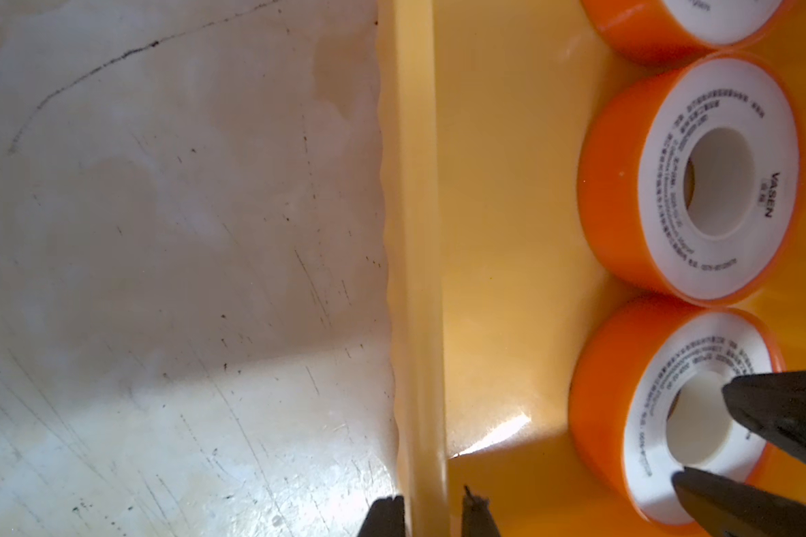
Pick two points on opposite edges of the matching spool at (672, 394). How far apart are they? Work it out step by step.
Real size ≈ 6.9 cm
Opposite edges: (645, 517), (692, 305)
Size in pixels = √((692 − 645)² + (517 − 305)²) = 217 px
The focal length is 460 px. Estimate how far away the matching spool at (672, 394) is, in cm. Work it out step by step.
Distance from the camera = focal length × real size ÷ size in pixels = 460 × 6.9 ÷ 217 = 14.6 cm
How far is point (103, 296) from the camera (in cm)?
11.1
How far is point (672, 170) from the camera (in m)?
0.14
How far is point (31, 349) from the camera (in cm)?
10.7
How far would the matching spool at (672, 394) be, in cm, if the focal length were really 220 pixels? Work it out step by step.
Distance from the camera = focal length × real size ÷ size in pixels = 220 × 6.9 ÷ 217 = 7.0 cm
